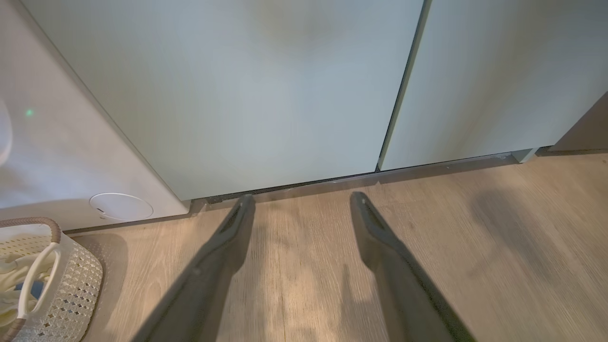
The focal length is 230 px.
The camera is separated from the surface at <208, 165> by 408 mm.
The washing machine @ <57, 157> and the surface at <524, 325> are 820 mm apart.
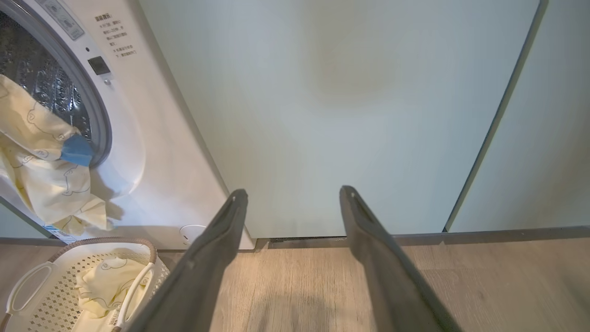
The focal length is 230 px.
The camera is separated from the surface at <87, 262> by 531 mm.
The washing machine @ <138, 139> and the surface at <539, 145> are 622 mm apart.
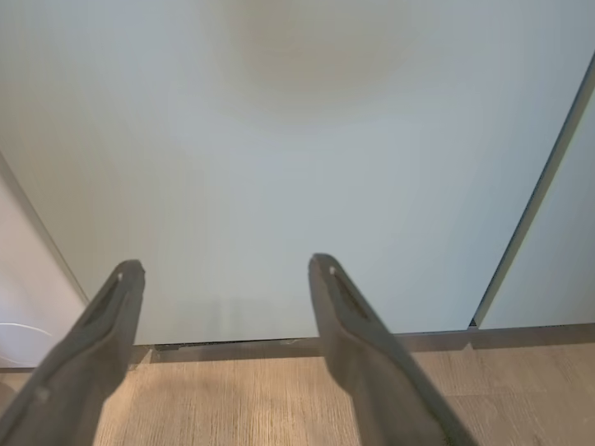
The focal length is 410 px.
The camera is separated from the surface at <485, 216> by 375 mm.
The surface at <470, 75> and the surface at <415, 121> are 43 mm apart.
